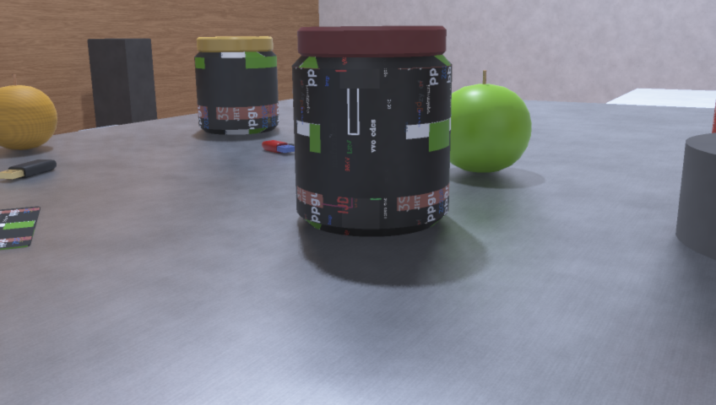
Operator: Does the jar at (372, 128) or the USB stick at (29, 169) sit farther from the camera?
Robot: USB stick
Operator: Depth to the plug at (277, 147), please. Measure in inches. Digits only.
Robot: 23.4
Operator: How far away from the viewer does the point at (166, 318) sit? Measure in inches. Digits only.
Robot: 10.1
